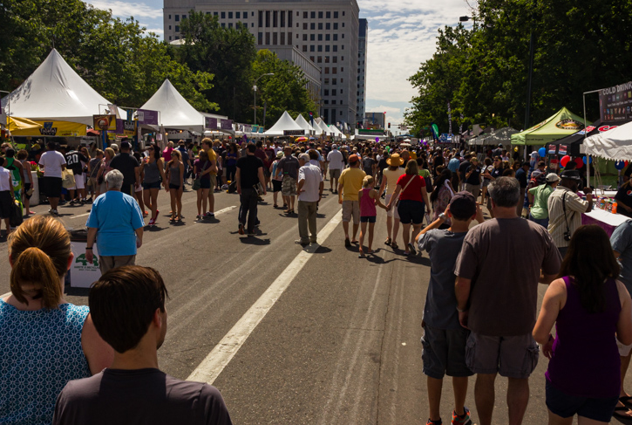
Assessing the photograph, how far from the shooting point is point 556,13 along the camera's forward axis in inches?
1008

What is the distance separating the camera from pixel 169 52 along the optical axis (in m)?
73.4

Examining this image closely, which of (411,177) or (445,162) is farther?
(445,162)

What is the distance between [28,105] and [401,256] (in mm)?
15716

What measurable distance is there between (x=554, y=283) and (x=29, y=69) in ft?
116

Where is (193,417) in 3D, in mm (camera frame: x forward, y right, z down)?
(1603, -361, 606)

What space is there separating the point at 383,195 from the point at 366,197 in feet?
28.0

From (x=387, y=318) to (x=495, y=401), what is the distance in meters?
2.24

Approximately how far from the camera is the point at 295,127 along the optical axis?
162ft

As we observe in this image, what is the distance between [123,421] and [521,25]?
30.2 metres

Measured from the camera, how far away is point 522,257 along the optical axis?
12.2ft

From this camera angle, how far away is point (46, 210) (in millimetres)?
15245

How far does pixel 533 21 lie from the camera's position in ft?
87.3

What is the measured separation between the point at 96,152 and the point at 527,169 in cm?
1411

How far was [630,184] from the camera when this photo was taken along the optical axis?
10827mm

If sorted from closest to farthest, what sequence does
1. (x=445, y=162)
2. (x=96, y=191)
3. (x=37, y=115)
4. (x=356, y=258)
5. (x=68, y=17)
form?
(x=356, y=258) → (x=96, y=191) → (x=37, y=115) → (x=445, y=162) → (x=68, y=17)

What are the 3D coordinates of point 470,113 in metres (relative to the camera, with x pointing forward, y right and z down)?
(40.24, 10.99, -7.07)

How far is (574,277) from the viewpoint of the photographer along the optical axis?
3.22 m

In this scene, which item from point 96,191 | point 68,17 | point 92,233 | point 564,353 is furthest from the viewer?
point 68,17

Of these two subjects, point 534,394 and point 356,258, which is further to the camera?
point 356,258

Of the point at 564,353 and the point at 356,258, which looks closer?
the point at 564,353

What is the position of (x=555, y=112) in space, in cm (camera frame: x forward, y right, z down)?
(2815, 1189, -496)

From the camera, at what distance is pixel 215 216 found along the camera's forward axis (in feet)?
49.7
